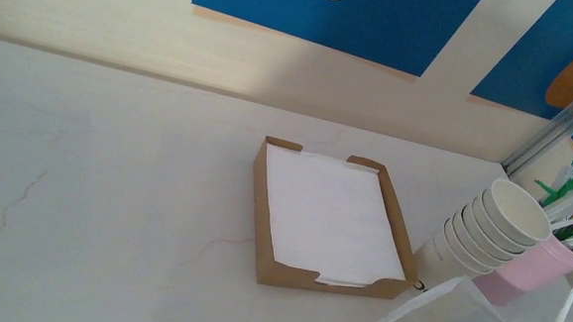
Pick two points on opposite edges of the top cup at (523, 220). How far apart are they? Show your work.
True span ≈ 8.1 cm
Edge pixels: (490, 187), (543, 240)
Span in pixels = √((543 - 490)² + (240 - 187)²) = 75 px
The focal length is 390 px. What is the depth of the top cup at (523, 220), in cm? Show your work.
Distance from the camera = focal length · true span / span in pixels = 390 · 8.1 / 75 = 42.1 cm
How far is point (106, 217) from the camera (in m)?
0.448
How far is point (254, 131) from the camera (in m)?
0.636
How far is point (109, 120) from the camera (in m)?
0.532
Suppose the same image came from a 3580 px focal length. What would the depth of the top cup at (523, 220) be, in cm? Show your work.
Distance from the camera = focal length · true span / span in pixels = 3580 · 8.1 / 75 = 386.6 cm
